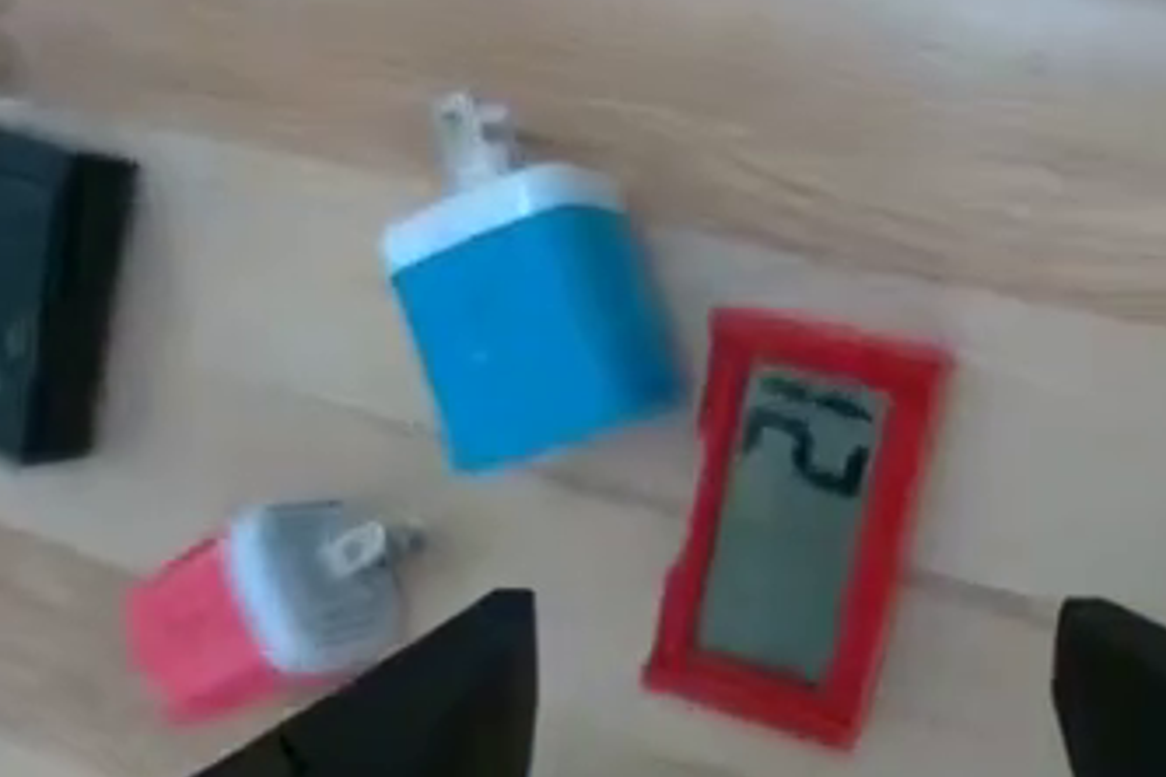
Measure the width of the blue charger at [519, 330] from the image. approximately 0.037 meters
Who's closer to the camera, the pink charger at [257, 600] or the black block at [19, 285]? the pink charger
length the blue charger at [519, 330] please approximately 0.057 meters
